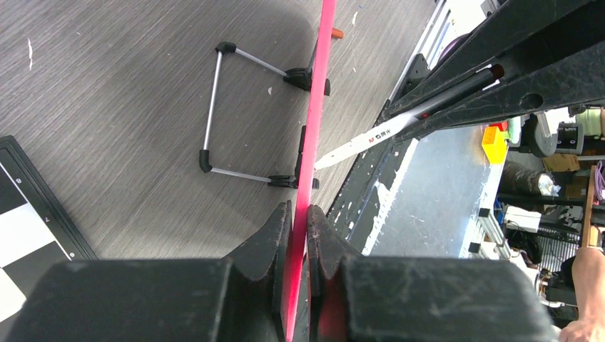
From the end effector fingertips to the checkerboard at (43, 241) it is 228 mm.
